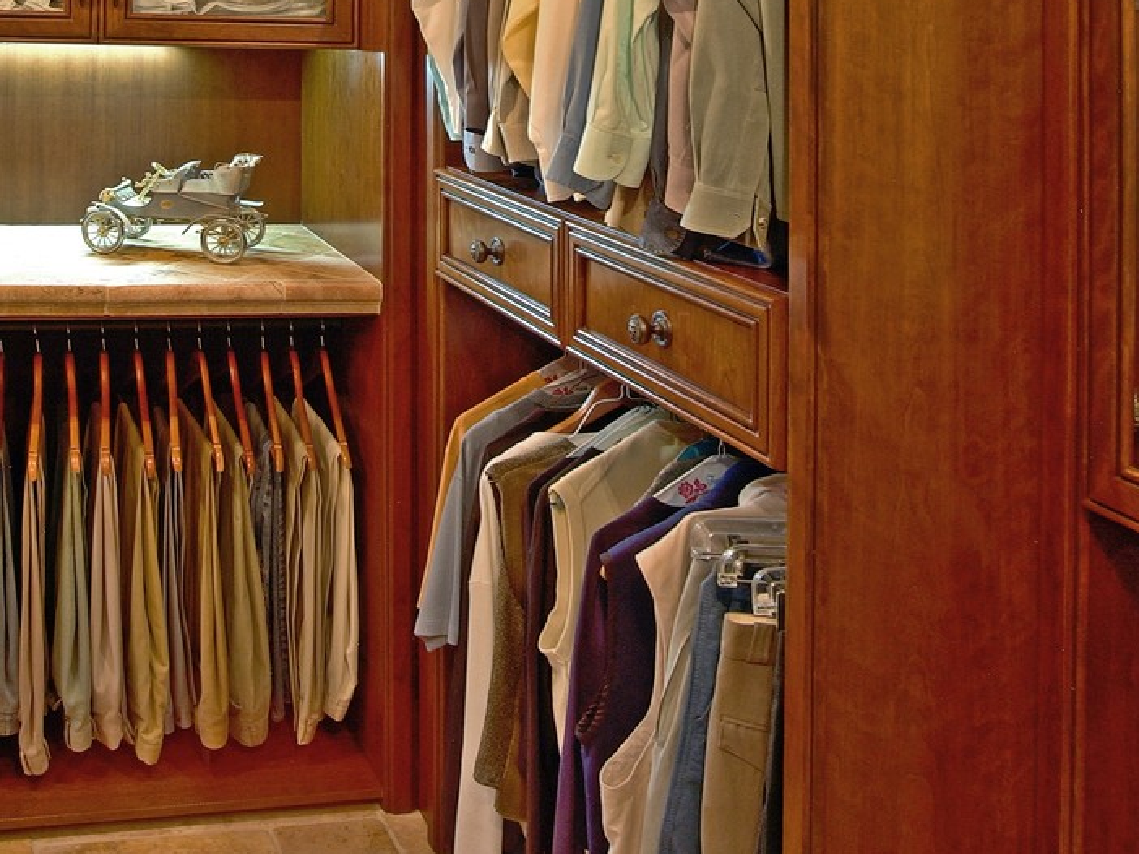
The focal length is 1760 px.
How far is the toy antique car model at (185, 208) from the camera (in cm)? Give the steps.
Opposite edges: (79, 224), (264, 206)
Real span ≈ 37.8 cm
Apparent span = √((264 − 79)² + (224 − 206)²) = 186 px
Depth = focal length × real span ÷ apparent span = 1760 × 37.8 ÷ 186 = 357.7 cm
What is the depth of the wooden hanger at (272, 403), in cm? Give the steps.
Opposite edges: (262, 335), (279, 473)
Real span ≈ 26.8 cm
Apparent span = √((279 − 262)² + (473 − 335)²) = 139 px
Depth = focal length × real span ÷ apparent span = 1760 × 26.8 ÷ 139 = 339.3 cm
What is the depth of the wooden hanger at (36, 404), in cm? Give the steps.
Opposite edges: (38, 342), (32, 482)
Real span ≈ 25.7 cm
Apparent span = √((38 − 32)² + (482 − 342)²) = 140 px
Depth = focal length × real span ÷ apparent span = 1760 × 25.7 ÷ 140 = 323.1 cm
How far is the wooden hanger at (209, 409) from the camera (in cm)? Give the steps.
Opposite edges: (201, 347), (219, 475)
Real span ≈ 24.8 cm
Apparent span = √((219 − 201)² + (475 − 347)²) = 129 px
Depth = focal length × real span ÷ apparent span = 1760 × 24.8 ÷ 129 = 338.4 cm
